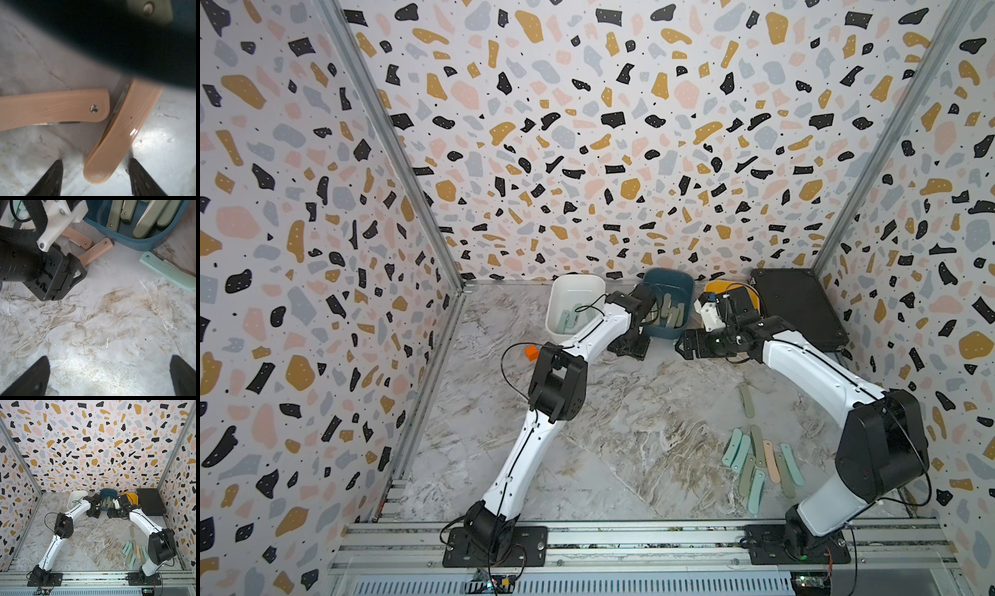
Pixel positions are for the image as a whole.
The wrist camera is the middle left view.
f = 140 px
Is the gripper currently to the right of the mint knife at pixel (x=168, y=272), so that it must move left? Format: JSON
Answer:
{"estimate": false}
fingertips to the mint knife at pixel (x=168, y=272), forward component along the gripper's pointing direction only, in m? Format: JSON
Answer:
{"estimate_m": 0.141}
